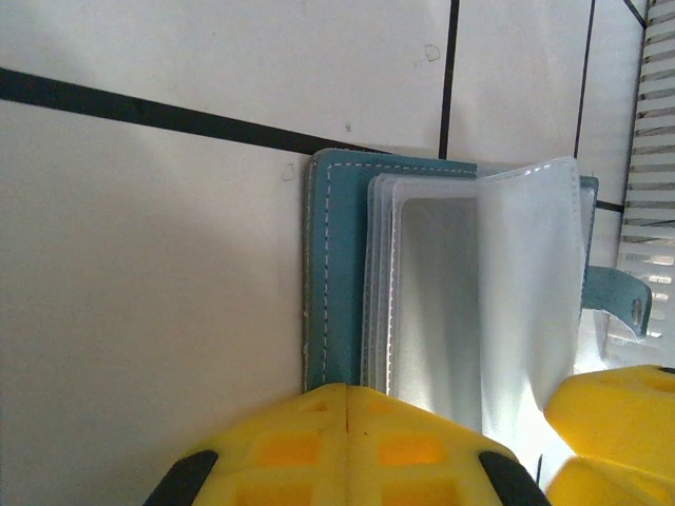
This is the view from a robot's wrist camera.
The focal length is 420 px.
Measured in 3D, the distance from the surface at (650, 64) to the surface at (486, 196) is 7.3 inches.
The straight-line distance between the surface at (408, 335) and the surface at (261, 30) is 2.9 inches.
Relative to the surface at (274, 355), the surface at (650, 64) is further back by 5.3 inches.
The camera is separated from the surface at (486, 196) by 4.5 inches.
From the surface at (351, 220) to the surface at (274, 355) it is 1.3 inches.
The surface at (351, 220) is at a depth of 3.5 inches.
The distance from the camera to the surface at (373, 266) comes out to 3.5 inches.
